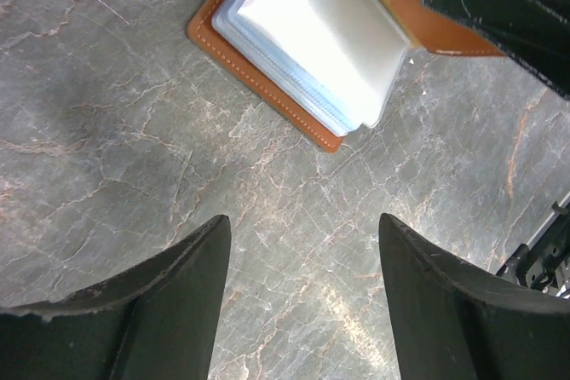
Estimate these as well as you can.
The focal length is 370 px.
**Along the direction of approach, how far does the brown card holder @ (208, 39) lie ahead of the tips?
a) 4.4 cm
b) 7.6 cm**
b

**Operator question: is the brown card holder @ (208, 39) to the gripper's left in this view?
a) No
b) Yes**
b

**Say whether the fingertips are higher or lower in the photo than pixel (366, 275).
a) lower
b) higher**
b

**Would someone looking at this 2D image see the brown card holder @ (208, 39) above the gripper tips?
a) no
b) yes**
b

